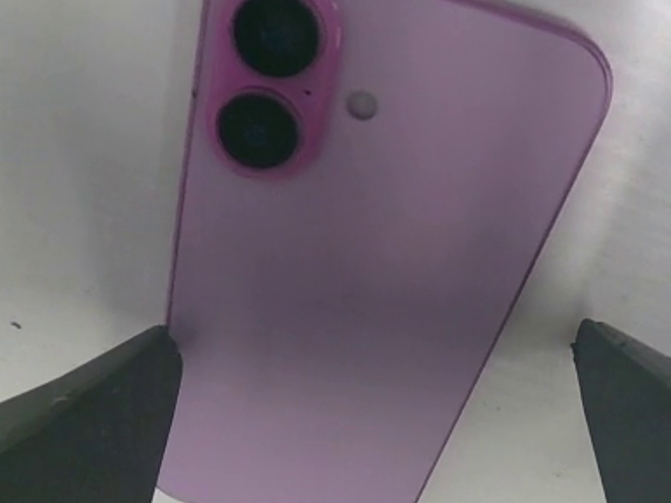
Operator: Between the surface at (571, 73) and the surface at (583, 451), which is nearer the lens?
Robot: the surface at (571, 73)
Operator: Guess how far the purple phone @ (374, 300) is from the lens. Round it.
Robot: 0.14 meters
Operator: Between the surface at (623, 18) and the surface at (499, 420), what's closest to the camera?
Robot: the surface at (623, 18)
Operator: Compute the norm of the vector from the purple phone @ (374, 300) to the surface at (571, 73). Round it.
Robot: 0.06 meters
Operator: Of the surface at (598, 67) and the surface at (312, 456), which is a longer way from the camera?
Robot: the surface at (312, 456)
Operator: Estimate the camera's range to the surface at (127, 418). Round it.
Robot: 0.12 meters
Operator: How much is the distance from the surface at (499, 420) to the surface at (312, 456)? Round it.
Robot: 0.05 meters
